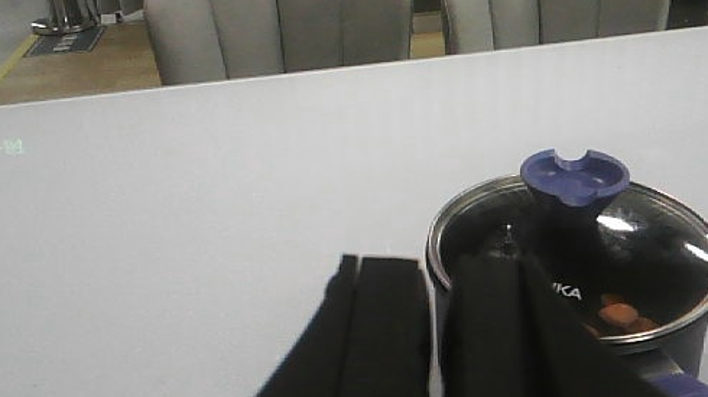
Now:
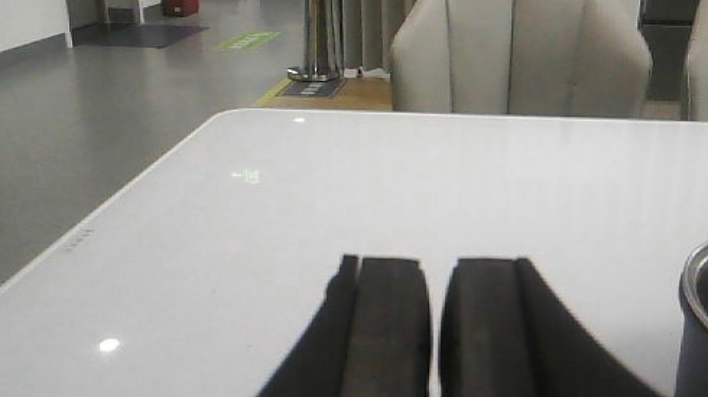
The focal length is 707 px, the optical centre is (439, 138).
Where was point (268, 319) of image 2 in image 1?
[51, 351]
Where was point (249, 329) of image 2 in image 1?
[33, 366]
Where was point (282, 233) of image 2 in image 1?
[52, 251]
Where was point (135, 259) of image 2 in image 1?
out of view
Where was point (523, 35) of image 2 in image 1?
out of view
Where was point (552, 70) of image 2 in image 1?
[320, 9]
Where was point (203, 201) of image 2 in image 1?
out of view
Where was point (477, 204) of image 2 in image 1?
[256, 179]
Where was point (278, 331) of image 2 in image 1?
[65, 360]
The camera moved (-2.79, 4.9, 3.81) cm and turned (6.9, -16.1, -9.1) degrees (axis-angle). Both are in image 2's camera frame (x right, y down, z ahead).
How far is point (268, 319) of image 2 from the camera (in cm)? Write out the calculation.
Same point in image 1: (51, 351)
Lens distortion: small
With the camera's turn undone = (51, 351) rotated by (-6.9, 16.1, 9.1) degrees = (239, 373)
Parallax in y = 373 - 319 = 54 px
Pixels from centre = 373 - 138 = 235 px
Depth = (focal length * move down - pixels from centre * move ahead) / parallax = (707 * 4.9 - 235 * 3.81) / 54 = (3464.3 - 895.35) / 54 = 2568.95 / 54 = 47.6 cm
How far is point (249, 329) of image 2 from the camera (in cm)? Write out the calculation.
Same point in image 1: (33, 366)
Lens distortion: small
With the camera's turn undone = (33, 366) rotated by (-6.9, 16.1, 9.1) degrees = (221, 383)
Parallax in y = 383 - 329 = 54 px
Pixels from centre = 383 - 138 = 245 px
Depth = (focal length * move down - pixels from centre * move ahead) / parallax = (707 * 4.9 - 245 * 3.81) / 54 = (3464.3 - 933.45) / 54 = 2530.85 / 54 = 46.9 cm
